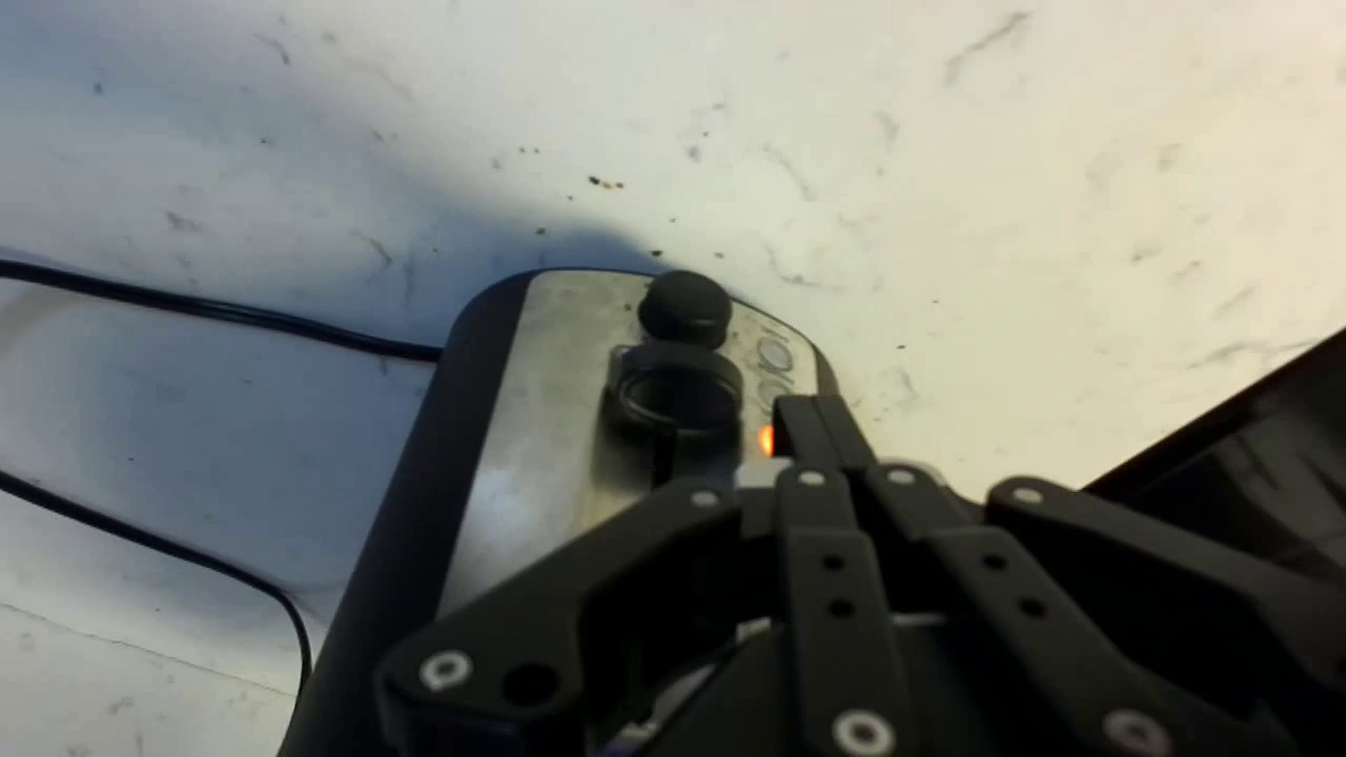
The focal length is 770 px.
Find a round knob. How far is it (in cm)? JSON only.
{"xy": [686, 306], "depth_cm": 23.2}
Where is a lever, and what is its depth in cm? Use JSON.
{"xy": [679, 394], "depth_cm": 21.2}
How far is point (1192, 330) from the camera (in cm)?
28.5
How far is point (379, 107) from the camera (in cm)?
24.3
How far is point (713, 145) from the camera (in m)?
0.25
